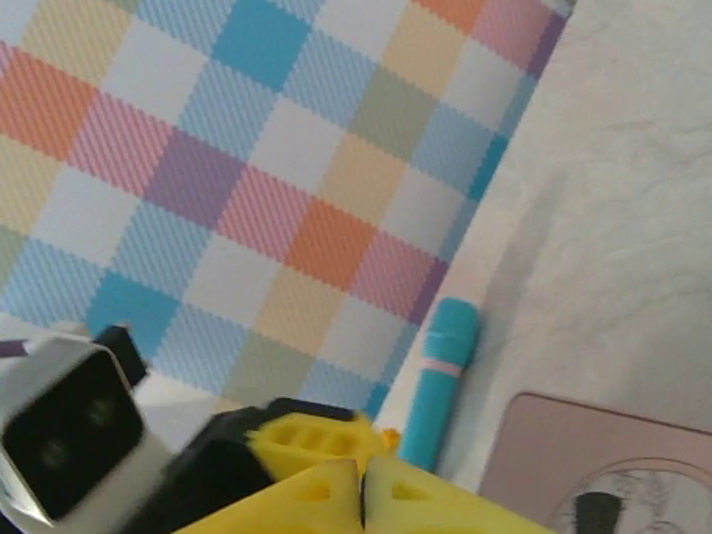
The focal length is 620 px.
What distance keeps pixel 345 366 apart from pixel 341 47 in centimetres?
38.3

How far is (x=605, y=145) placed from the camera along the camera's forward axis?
1.723 feet

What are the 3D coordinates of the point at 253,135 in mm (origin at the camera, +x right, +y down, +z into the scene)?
(-117, -151, 700)

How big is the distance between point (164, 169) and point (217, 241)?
0.099 metres

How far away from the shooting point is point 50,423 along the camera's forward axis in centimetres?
17.8

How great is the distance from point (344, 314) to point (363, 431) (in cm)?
54.6

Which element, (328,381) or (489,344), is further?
(328,381)

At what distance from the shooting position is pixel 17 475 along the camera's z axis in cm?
17.0

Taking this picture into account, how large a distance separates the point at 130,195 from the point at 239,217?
122mm

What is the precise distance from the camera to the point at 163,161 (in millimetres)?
678

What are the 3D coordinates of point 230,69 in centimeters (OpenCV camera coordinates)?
(-14.1, -22.2, 68.4)

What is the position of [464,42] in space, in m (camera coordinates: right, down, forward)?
(0.134, -0.276, 0.752)

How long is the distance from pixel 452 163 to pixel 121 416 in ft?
2.055

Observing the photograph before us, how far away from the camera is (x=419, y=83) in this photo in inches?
29.26

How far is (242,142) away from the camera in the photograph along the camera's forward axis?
2.290ft

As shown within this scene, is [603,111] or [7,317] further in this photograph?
[7,317]

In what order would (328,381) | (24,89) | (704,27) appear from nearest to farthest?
1. (704,27)
2. (24,89)
3. (328,381)

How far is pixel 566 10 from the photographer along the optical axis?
77.1 cm

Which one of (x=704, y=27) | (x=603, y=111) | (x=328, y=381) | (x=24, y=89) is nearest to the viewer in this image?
(x=704, y=27)

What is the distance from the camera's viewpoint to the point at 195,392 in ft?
2.358

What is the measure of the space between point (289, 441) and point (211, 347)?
0.517m

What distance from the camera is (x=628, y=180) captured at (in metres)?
0.477

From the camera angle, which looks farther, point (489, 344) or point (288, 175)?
point (288, 175)
